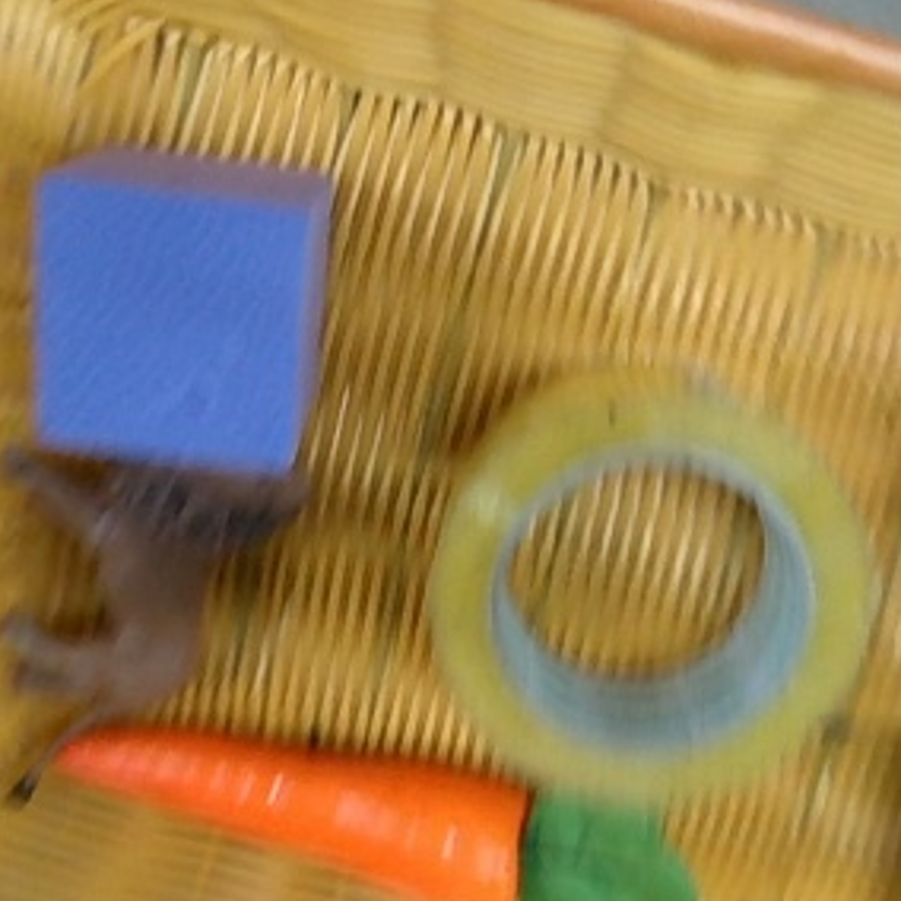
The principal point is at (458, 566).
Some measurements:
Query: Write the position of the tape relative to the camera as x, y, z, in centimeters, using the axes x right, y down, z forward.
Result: (6.4, 4.4, 33.4)
